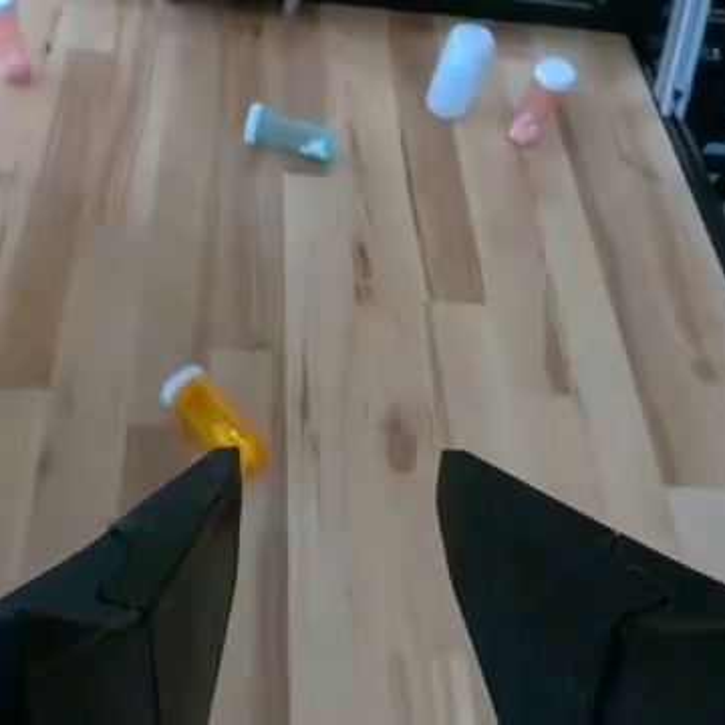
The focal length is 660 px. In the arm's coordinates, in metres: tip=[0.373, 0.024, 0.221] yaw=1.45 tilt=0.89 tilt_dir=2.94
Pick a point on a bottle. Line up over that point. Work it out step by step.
Bottle: pixel (212, 419)
Spot straight below the gripper: (266, 656)
Error right in the image ≈ -0.032 m
Error up in the image ≈ 0.113 m
Image right, in the arm's axes = (cos(yaw), sin(yaw)) = (cos(1.45), sin(1.45)) = (0.121, 0.993)
Image up, in the arm's axes = (-sin(yaw), cos(yaw)) = (-0.993, 0.121)
Move = error right × image right + error up × image up = -0.032 × (0.121, 0.993) + 0.113 × (-0.993, 0.121) = (-0.116, -0.018) m
New position = tip + move = (0.373, 0.024) + (-0.116, -0.018) = (0.257, 0.006) m
Distance to move = √((-0.116)² + (-0.018)²) = 0.117 m
Lined up already (within 0.02 m)? 0.117 ≥ 0.02, so no
